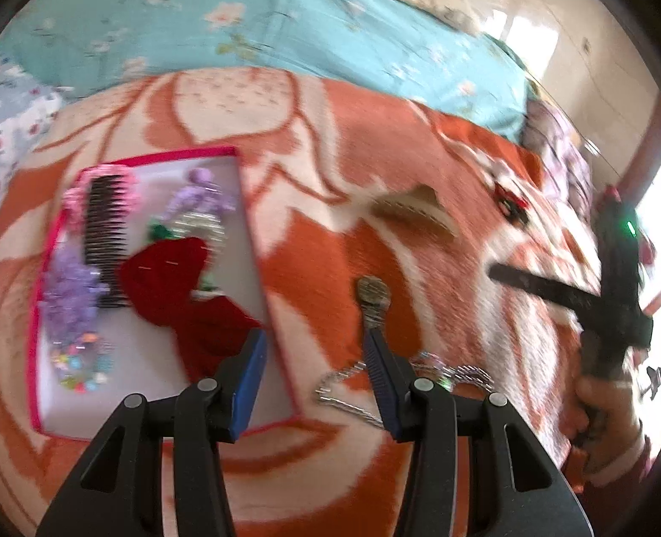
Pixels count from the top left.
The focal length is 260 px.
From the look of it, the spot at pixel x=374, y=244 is 30.2 cm from the camera.
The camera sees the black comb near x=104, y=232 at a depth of 17.2 cm.
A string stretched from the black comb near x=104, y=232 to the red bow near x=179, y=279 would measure 10.6 cm.
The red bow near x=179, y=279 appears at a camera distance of 16.7 cm.
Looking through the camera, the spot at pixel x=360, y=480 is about 14.7 cm away.
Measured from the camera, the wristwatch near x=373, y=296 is 26.0 cm away.
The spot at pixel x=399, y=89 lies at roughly 46.0 cm from the camera.
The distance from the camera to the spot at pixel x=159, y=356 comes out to 15.6 cm.
